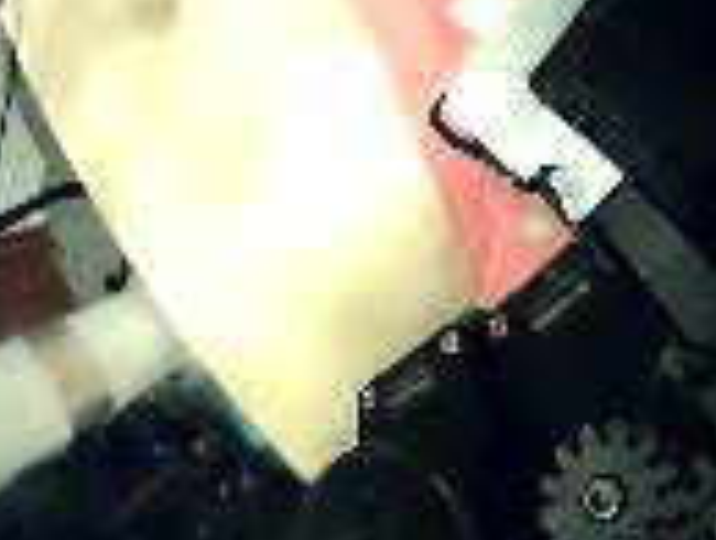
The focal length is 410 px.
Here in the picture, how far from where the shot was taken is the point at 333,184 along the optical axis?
9.39 inches

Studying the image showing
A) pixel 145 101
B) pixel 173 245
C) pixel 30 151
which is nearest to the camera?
pixel 145 101

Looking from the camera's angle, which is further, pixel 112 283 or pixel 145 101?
pixel 112 283

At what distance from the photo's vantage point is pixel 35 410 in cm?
26.7

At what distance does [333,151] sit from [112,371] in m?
0.264

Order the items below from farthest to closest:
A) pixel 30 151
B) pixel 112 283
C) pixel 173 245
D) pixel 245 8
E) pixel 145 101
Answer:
1. pixel 30 151
2. pixel 112 283
3. pixel 173 245
4. pixel 145 101
5. pixel 245 8

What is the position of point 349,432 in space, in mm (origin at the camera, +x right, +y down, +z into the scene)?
(-5, 123, 322)

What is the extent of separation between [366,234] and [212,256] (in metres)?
0.129

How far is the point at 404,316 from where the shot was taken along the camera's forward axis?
0.258 m

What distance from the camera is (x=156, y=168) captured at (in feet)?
0.972

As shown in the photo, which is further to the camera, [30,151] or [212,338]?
[30,151]

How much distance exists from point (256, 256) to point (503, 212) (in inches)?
6.49

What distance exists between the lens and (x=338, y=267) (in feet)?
0.859

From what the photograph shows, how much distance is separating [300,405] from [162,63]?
278mm

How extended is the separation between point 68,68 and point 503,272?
15.83 inches

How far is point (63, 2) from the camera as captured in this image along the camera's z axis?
0.277 meters

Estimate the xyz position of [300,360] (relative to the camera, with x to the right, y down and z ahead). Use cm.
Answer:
(-4.0, 6.7, 31.1)

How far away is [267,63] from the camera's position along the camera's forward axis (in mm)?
221

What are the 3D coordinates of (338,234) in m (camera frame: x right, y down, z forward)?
(-0.011, -0.021, 0.252)

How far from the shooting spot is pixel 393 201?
228 mm

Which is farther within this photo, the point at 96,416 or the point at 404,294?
the point at 96,416

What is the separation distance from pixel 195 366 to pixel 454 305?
0.314 metres

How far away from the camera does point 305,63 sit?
212 millimetres
